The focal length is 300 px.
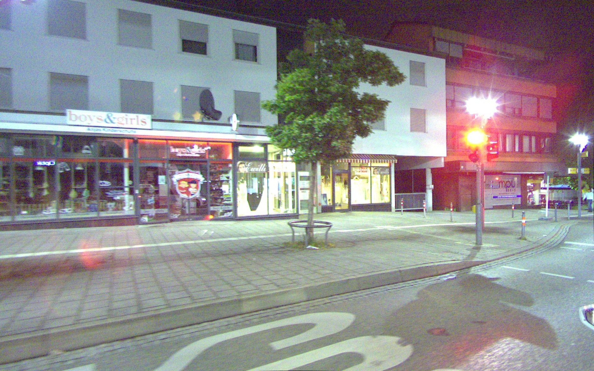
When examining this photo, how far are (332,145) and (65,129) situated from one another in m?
8.63

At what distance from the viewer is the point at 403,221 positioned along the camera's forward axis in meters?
13.2

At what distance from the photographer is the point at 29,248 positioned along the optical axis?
21.9 ft

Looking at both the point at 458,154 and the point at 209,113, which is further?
the point at 458,154

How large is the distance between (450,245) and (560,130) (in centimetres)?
3045

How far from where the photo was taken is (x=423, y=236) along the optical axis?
948 cm

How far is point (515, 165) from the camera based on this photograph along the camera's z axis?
21.9 metres

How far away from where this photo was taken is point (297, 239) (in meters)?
8.18

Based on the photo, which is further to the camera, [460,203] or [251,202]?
[460,203]

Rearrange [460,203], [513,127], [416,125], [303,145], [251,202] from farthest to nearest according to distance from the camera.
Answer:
[513,127] > [460,203] > [416,125] > [251,202] > [303,145]

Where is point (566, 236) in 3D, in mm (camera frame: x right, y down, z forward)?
(9145, 1625, 10428)

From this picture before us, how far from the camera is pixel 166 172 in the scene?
13.8 m

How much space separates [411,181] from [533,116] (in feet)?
40.3

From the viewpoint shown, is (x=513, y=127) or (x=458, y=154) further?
(x=513, y=127)

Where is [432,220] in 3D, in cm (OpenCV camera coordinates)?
(613, 145, 1396)

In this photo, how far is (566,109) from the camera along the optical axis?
2930 centimetres

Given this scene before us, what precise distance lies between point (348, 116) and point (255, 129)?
5822 mm

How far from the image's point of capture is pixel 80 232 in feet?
28.9

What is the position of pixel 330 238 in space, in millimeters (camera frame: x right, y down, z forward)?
(877, 1364, 8462)

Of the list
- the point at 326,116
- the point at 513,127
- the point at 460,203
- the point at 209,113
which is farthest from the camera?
the point at 513,127

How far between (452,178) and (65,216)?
22354 mm

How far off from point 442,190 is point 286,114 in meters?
19.0

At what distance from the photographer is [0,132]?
920 cm
